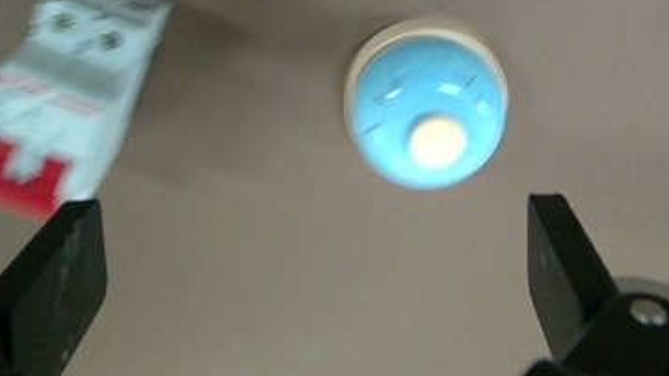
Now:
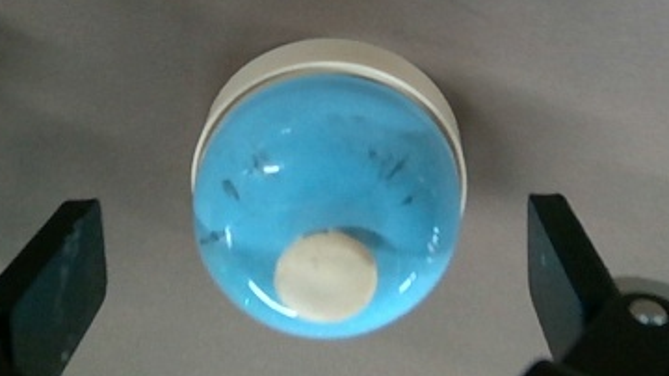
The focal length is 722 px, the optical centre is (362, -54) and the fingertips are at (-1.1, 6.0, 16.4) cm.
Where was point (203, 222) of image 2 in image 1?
[362, 122]
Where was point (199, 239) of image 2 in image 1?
[359, 133]
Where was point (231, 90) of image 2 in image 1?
[370, 49]
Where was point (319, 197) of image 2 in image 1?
[429, 100]
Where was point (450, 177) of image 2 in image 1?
[499, 88]
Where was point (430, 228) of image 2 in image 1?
[490, 114]
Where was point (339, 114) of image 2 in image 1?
[436, 56]
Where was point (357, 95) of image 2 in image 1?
[445, 46]
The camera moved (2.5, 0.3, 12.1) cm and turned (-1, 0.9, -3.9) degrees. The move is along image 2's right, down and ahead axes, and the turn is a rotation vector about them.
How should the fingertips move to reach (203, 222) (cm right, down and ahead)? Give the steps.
In image 1: (362, 122)
Lens distortion: small
Without the rotation = (362, 122) rotated by (1, -0.9, 3.9) degrees = (339, 108)
Shift in x = 339 − 203 = 136 px
Pixels from centre = 339 − 362 = -23 px
Depth = (focal length × move right − pixels from centre × move ahead) / shift = (722 × 2.5 − (-23) × 12.1) / 136 = (1805 − (-278.3)) / 136 = 2083.3 / 136 = 15.3 cm
Right of the camera = (x − centre x) × depth / focal length = (203 − 362) × 15.3 / 722 = -3.4 cm
Down from the camera = (y − centre y) × depth / focal length = (222 − (-54)) × 15.3 / 722 = 5.8 cm
From the fingertips = (right, down, depth) − fingertips = (-3.4, 5.8, 15.3) − (-1.1, 6.0, 16.4) = (-2.3, -0.2, -1.1) cm
Would the fingertips close on that exact spot? maybe
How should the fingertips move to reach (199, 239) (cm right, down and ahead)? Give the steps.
In image 1: (359, 133)
Lens distortion: small
Without the rotation = (359, 133) rotated by (1, -0.9, 3.9) degrees = (335, 119)
Shift in x = 335 − 199 = 136 px
Pixels from centre = 335 − 362 = -27 px
Depth = (focal length × move right − pixels from centre × move ahead) / shift = (722 × 2.5 − (-27) × 12.1) / 136 = (1805 − (-326.7)) / 136 = 2131.7 / 136 = 15.7 cm
Right of the camera = (x − centre x) × depth / focal length = (199 − 362) × 15.7 / 722 = -3.5 cm
Down from the camera = (y − centre y) × depth / focal length = (239 − (-54)) × 15.7 / 722 = 6.4 cm
From the fingertips = (right, down, depth) − fingertips = (-3.5, 6.4, 15.7) − (-1.1, 6.0, 16.4) = (-2.4, 0.4, -0.7) cm
Would the fingertips close on that exact spot? maybe
